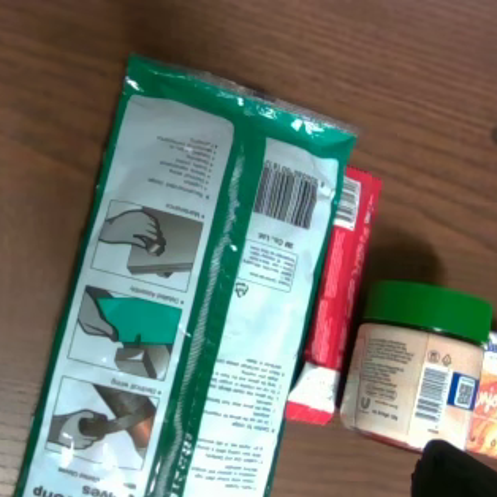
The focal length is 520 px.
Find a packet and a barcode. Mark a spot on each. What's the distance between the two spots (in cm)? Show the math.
Packet: at (157, 429), depth ~ 26.5 cm
Barcode: at (287, 189), depth ~ 29.0 cm
Gap in the image plane ~ 14.7 cm
Depth gap = 29.0 - 26.5 = 2.5 cm
Total distance = sqrt(gap in the image plane**2 + depth gap**2) = sqrt(14.7**2 + 2.5**2) = 14.9 cm
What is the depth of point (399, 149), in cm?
32.8
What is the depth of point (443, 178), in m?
0.336
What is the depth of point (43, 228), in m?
0.272
